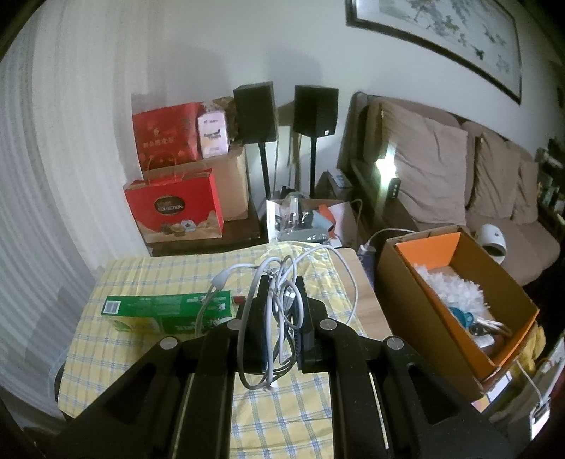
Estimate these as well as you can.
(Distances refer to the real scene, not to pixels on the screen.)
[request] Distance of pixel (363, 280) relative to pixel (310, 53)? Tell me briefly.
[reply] As the crow flies, pixel (310, 53) to pixel (363, 280) is 102.2 centimeters.
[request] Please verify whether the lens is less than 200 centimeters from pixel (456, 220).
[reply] yes
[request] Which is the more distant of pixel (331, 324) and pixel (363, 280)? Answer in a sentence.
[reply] Comparing pixel (331, 324) with pixel (363, 280), the object at greater depth is pixel (363, 280).
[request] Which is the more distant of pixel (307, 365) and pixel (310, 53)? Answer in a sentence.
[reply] Seen from the camera, of pixel (307, 365) and pixel (310, 53) the further one is pixel (310, 53).
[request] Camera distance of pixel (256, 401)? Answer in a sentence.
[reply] From the look of it, pixel (256, 401) is 21.3 centimeters from the camera.
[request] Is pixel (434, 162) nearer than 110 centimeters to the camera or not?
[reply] yes
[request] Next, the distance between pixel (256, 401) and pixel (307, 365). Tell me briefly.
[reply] Pixel (256, 401) and pixel (307, 365) are 23.3 centimeters apart.
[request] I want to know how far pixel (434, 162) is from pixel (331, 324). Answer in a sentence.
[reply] Pixel (331, 324) lies at a distance from pixel (434, 162) of about 102.2 centimeters.
